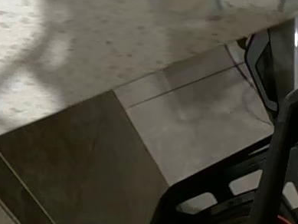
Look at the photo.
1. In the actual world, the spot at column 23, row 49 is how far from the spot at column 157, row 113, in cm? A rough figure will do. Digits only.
89
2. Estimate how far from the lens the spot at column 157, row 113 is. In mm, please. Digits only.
1176
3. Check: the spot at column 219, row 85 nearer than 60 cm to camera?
no
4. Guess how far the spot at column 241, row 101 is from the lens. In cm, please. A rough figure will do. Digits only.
116
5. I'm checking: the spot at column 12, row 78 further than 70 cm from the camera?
no
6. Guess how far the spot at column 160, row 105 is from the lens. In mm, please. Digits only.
1168
